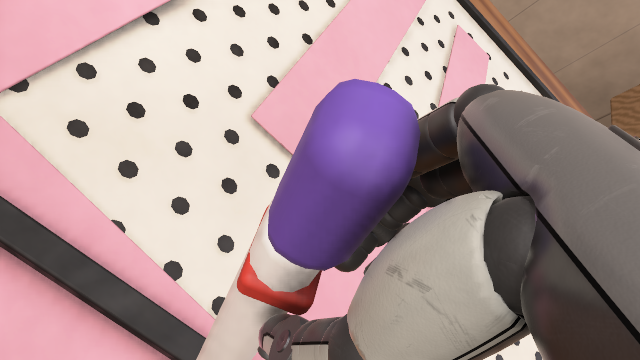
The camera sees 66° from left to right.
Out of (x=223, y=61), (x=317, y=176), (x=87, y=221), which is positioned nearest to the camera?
(x=317, y=176)

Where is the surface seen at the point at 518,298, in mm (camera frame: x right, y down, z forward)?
(29, 17, 73)

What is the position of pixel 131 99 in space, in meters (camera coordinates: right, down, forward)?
(-0.173, -0.074, 0.456)

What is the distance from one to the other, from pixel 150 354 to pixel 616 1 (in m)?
2.374

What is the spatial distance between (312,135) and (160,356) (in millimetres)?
343

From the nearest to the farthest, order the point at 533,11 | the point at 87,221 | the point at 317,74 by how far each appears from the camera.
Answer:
1. the point at 87,221
2. the point at 317,74
3. the point at 533,11

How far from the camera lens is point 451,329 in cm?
7.7

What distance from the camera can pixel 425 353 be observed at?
0.268 ft

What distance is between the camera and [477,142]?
0.095 m

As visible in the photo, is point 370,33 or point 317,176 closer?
point 317,176

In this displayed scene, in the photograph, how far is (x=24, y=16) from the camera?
41.7cm

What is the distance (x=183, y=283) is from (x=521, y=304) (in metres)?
0.383

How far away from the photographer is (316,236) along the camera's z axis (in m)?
0.110

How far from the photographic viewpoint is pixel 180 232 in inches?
17.11

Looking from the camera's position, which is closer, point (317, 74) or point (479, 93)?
point (479, 93)

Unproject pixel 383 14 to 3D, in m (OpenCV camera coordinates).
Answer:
(0.098, -0.256, 0.769)

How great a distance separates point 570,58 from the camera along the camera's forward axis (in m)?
2.327

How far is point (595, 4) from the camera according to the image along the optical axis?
213.1 centimetres

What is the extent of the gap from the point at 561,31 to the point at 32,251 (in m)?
2.423

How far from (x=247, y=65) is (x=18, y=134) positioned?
25.2cm

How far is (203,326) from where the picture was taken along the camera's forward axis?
412mm

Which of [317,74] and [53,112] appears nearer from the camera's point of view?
[53,112]

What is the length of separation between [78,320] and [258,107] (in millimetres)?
276
